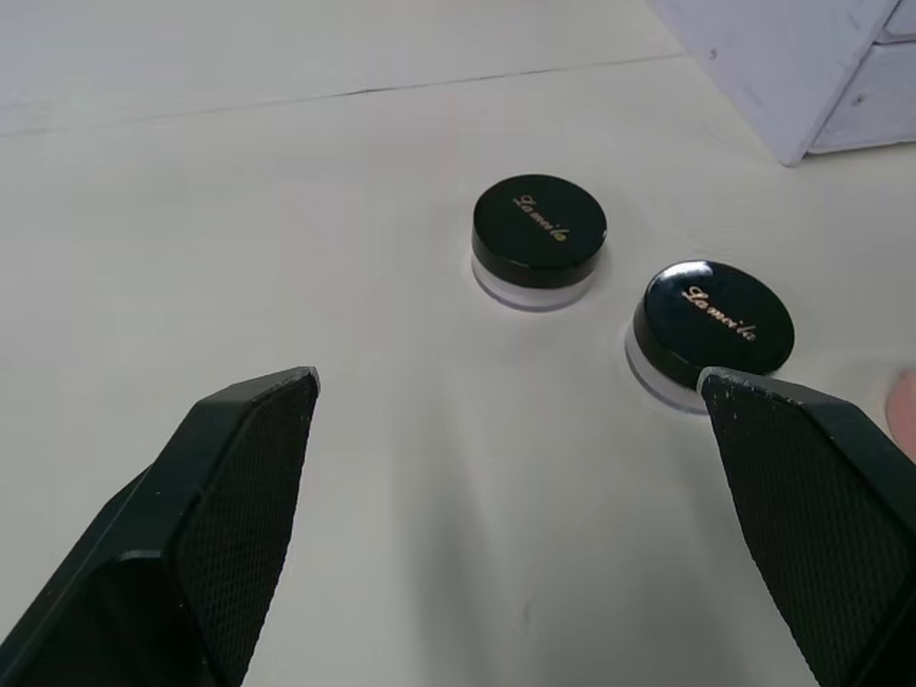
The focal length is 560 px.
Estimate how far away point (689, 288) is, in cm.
19.5
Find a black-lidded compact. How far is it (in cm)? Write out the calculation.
Location: (704, 314)
Opposite edges: (632, 371), (771, 290)
Apparent size = sqrt((771 - 632)**2 + (371 - 290)**2) = 161 px
Physical size ~ 5.6 cm
Distance from the camera = focal length * physical size / apparent size = 560 * 5.6 / 161 = 19.5 cm
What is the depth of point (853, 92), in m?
0.245
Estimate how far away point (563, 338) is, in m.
0.214
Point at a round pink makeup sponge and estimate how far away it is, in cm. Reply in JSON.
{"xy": [902, 401], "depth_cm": 19.1}
